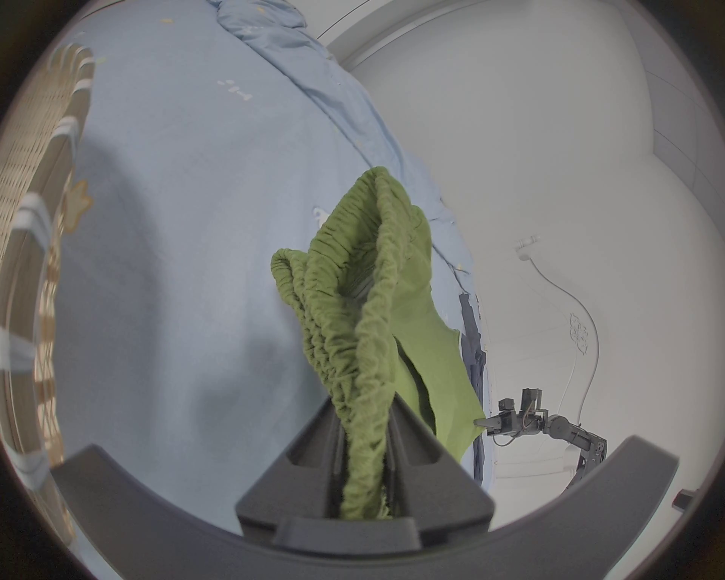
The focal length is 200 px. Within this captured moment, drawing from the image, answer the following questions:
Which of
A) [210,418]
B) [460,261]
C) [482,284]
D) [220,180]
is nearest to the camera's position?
[210,418]

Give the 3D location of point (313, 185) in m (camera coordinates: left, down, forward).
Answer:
(0.060, -0.127, 0.216)

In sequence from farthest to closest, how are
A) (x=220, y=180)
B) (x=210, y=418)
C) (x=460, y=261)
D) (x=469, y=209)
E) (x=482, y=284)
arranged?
(x=469, y=209)
(x=482, y=284)
(x=460, y=261)
(x=220, y=180)
(x=210, y=418)

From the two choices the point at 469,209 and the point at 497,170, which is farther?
the point at 469,209

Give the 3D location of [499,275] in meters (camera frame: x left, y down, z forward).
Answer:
(-0.910, -0.100, 1.137)

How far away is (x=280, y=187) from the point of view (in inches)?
6.82

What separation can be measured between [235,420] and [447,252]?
71.2 centimetres

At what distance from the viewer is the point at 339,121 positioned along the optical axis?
1.084ft

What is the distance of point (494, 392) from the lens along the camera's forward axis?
0.846 m

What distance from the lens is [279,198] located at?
0.169 meters

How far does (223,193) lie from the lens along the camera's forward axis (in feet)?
0.404

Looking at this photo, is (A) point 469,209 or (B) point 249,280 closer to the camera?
(B) point 249,280

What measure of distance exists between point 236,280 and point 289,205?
0.317 feet

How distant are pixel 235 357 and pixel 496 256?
153.9cm

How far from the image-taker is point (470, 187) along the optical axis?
1.395 meters

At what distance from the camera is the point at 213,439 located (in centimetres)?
7.6

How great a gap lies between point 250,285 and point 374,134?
18.22 inches

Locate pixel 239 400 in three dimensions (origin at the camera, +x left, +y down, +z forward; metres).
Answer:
(0.075, 0.067, 0.097)

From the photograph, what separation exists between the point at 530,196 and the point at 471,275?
1.162m

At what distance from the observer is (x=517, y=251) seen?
1.112m

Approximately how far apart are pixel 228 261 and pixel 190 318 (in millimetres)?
46

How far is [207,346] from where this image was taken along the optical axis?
0.306 ft

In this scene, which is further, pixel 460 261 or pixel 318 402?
pixel 460 261
